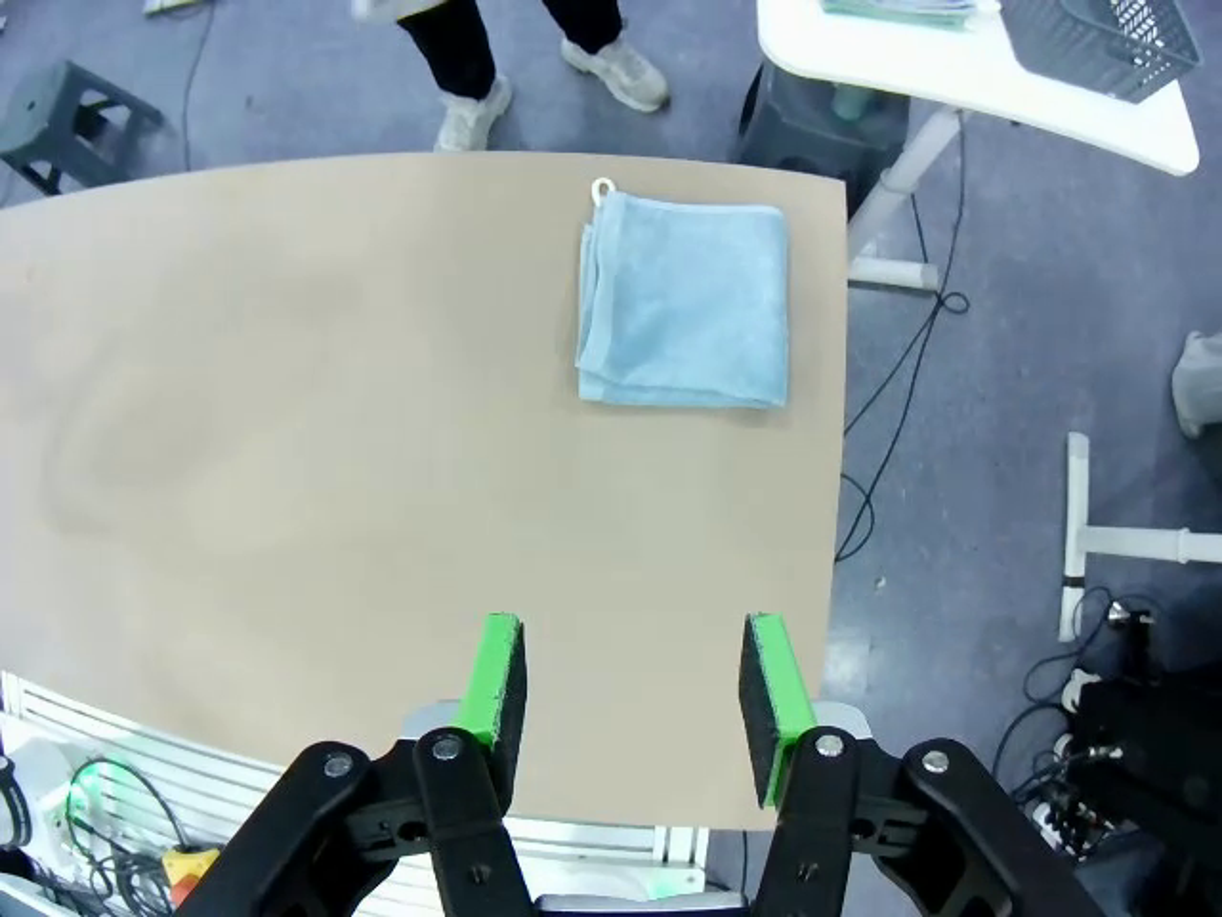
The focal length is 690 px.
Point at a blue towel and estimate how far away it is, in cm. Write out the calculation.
Location: (684, 323)
Endpoints: (580, 296), (785, 303)
Size in the image = √((785 - 580)² + (303 - 296)²) = 205 px
Physical size ≈ 17.2 cm
Distance from the camera = focal length · physical size / size in the image = 690 · 17.2 / 205 = 57.9 cm
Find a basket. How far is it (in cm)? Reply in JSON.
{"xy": [1121, 48], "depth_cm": 48.9}
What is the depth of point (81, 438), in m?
0.598
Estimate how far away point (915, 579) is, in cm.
144.0
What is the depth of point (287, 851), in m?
0.081
